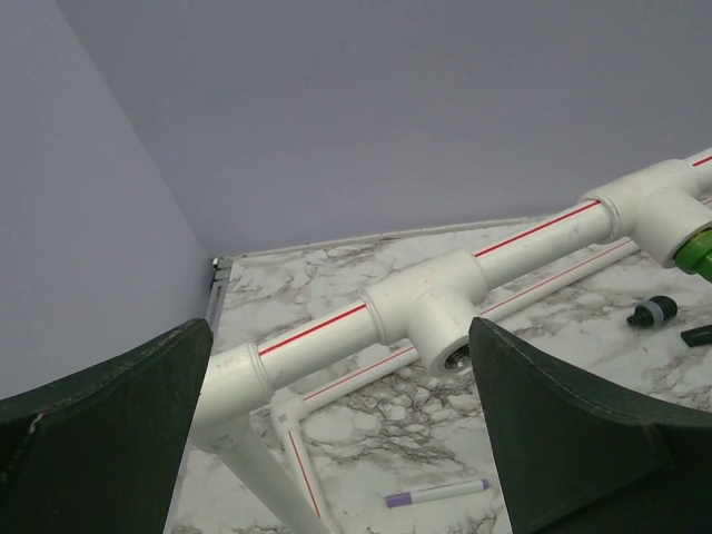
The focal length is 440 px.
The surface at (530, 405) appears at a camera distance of 10 centimetres.
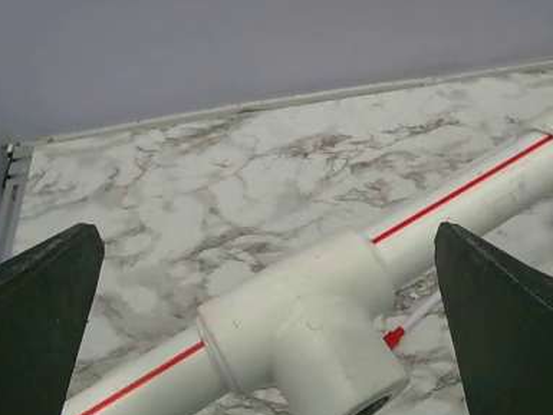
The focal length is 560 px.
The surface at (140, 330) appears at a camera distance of 62 centimetres.
